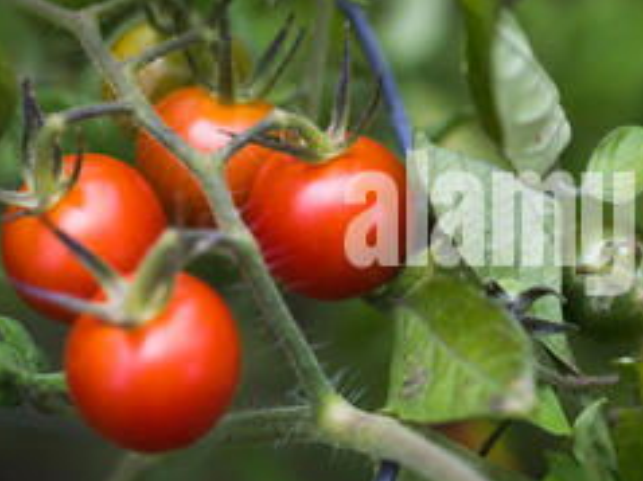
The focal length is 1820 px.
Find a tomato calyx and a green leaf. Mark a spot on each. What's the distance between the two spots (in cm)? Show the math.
Tomato calyx: at (138, 283), depth ≈ 26.7 cm
Green leaf: at (507, 73), depth ≈ 28.1 cm
Difference across the image ≈ 6.3 cm
Depth difference = 28.1 - 26.7 = 1.4 cm
Total distance = √(difference across the image² + depth difference²) = √(6.3² + 1.4²) = 6.5 cm
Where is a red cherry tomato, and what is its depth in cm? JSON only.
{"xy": [157, 372], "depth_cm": 26.9}
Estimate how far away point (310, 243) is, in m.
0.304
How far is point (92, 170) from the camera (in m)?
0.298
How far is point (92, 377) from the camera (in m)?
0.270
